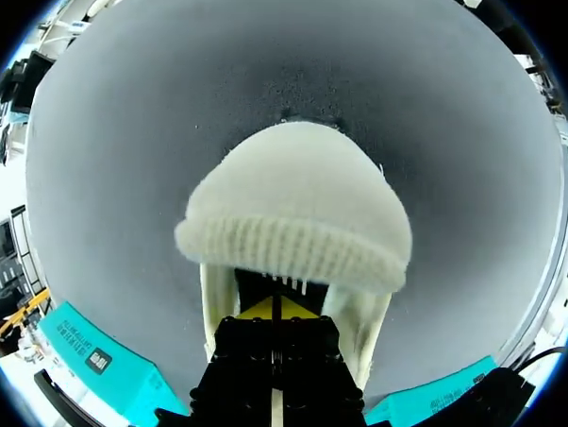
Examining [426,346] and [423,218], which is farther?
[426,346]

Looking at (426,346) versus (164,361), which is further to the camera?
(164,361)

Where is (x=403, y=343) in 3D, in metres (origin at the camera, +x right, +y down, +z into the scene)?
(0.146, 0.154, 0.170)

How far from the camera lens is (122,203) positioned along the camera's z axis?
0.509ft

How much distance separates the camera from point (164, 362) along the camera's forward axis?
21.8 centimetres

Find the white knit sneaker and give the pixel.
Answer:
[293, 207]

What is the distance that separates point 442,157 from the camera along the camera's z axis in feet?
0.407

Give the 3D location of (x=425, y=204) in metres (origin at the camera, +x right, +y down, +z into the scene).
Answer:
(0.116, -0.009, 0.135)

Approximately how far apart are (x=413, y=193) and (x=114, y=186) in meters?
0.280

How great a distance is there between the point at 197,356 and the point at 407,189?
306 mm

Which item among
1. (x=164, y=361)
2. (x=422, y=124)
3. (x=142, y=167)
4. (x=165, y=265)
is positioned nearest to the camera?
(x=422, y=124)

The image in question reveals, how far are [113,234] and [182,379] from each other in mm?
280

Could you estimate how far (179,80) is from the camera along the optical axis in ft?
0.411

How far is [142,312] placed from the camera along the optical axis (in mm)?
190

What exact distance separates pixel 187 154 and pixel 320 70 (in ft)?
0.397

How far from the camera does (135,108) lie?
132mm

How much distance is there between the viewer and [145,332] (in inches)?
7.91

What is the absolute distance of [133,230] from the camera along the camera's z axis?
0.526ft
